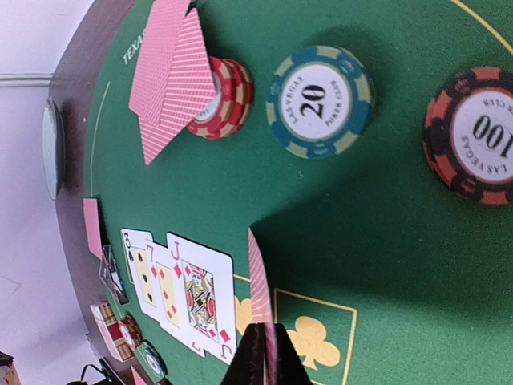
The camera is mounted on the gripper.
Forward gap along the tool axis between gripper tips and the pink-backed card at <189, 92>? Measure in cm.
Something like 7.6 cm.
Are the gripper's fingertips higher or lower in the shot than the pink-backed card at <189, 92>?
The gripper's fingertips are lower in the shot.
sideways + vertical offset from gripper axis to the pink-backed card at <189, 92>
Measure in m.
In the tool frame, pointing the fingers straight at the pink-backed card at <189, 92> calls for a shift of 0.038 m left and 0.081 m up.
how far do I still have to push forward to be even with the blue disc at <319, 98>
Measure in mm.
It's 28 mm.
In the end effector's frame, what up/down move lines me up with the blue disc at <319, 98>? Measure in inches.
The TCP, moving up or down in the gripper frame to center on the blue disc at <319, 98>, needs to go 3.2 in up.
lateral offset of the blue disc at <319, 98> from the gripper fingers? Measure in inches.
Around 0.7 in right.
